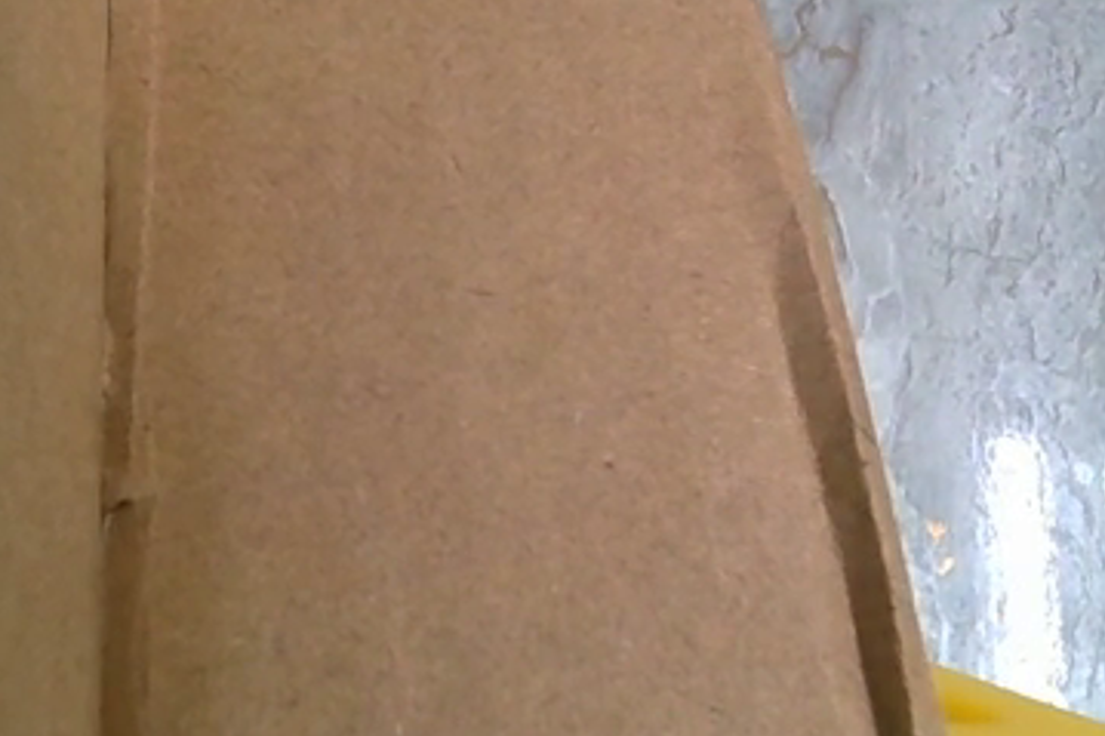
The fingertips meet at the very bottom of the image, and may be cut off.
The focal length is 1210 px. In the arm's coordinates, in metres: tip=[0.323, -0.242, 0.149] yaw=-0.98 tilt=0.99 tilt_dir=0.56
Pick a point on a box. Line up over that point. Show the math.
Box: at (346, 577)
Where the gripper would land: (496, 724)
Gap right in the image ~ -0.010 m
Gap up in the image ~ 0.001 m
Image right, in the arm's axes = (cos(yaw), sin(yaw)) = (cos(-0.98), sin(-0.98)) = (0.557, -0.830)
Image up, in the arm's axes = (-sin(yaw), cos(yaw)) = (0.830, 0.557)
Move = gap right * image right + gap up * image up = -0.010 * (0.557, -0.830) + 0.001 * (0.830, 0.557) = (-0.005, 0.009) m
Goal = tip + move = (0.323, -0.242) + (-0.005, 0.009) = (0.318, -0.233) m
Length of the move = sqrt((-0.005)**2 + 0.009**2) = 0.010 m
Lined up before the move (within 0.02 m)? 0.010 < 0.02, so yes
